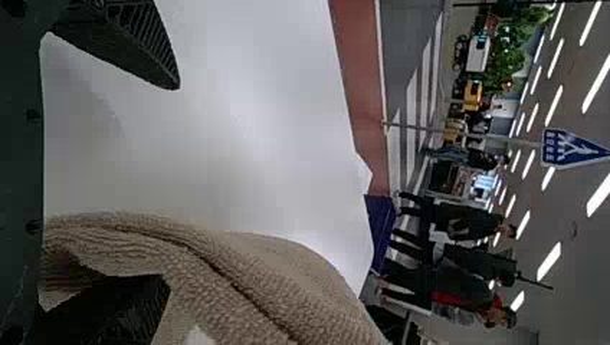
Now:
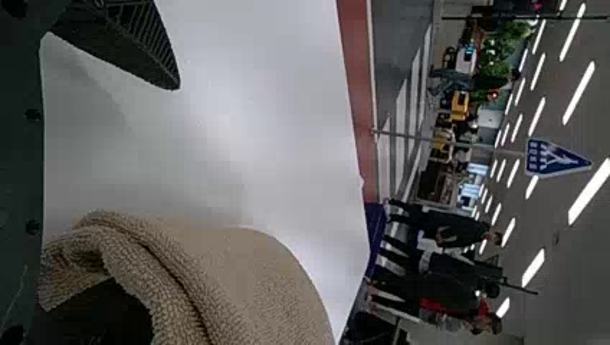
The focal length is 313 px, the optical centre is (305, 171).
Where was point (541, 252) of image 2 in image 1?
[557, 246]
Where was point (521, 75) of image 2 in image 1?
[537, 63]
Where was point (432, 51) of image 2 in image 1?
[443, 39]
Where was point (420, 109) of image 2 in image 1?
[432, 100]
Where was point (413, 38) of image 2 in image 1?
[424, 26]
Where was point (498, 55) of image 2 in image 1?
[513, 42]
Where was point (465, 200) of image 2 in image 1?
[478, 192]
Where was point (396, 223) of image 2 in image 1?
[407, 216]
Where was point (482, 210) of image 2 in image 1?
[496, 202]
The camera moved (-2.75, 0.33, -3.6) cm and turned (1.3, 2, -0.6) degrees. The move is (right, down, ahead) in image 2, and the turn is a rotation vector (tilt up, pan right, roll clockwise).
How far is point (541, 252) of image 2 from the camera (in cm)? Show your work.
Same point in image 1: (557, 246)
Lens distortion: small
Without the rotation = (557, 246) rotated by (-1.3, -2, 0.6) degrees = (540, 254)
Parallax in y = 254 − 252 = 2 px, too small to triangulate
Depth by eye ≈ 489.6 cm
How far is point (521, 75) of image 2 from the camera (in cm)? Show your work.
Same point in image 1: (537, 63)
Lens distortion: small
Without the rotation = (537, 63) rotated by (-1.3, -2, 0.6) degrees = (520, 76)
Parallax in x = 520 − 521 = -1 px, too small to triangulate
Depth by eye ≈ 703.1 cm
